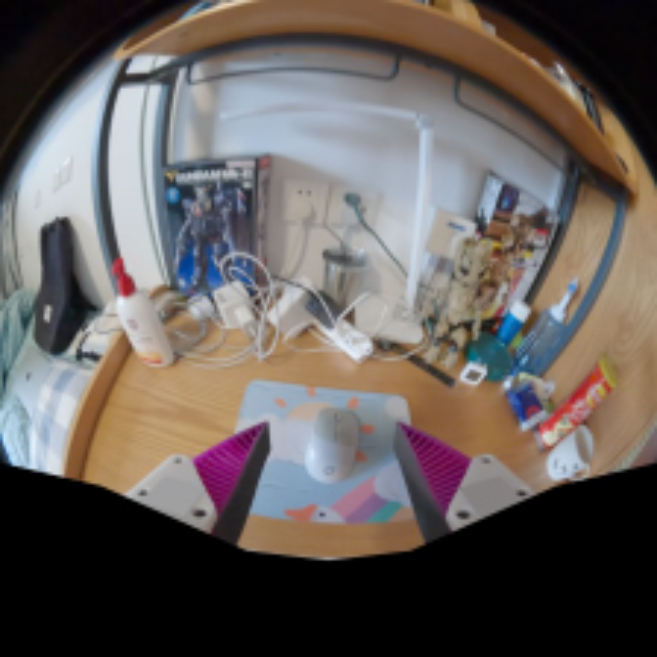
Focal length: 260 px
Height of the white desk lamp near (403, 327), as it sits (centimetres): 40.0
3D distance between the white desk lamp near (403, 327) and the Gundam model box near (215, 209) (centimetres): 41.9
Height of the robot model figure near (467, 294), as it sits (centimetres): 22.4
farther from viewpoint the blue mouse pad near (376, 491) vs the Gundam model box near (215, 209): Gundam model box
